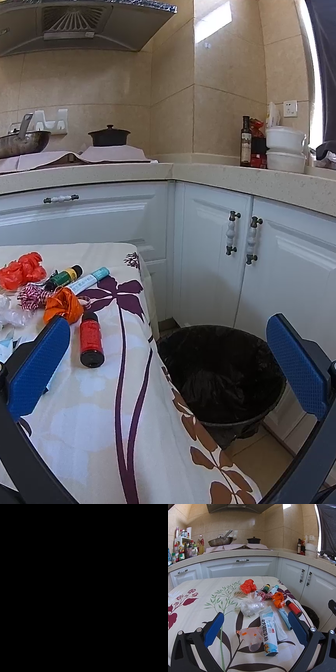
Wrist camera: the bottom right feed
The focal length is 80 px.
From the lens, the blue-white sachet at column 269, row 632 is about 141 mm away.
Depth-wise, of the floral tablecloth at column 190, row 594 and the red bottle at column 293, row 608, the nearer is the red bottle.
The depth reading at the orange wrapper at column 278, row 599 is 242 mm.
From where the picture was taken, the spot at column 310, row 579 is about 501 mm away.
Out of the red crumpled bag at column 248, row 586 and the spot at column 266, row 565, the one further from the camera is the spot at column 266, row 565.
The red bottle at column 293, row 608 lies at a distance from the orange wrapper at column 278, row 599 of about 56 mm.
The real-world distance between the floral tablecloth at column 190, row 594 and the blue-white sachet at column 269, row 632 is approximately 395 mm.
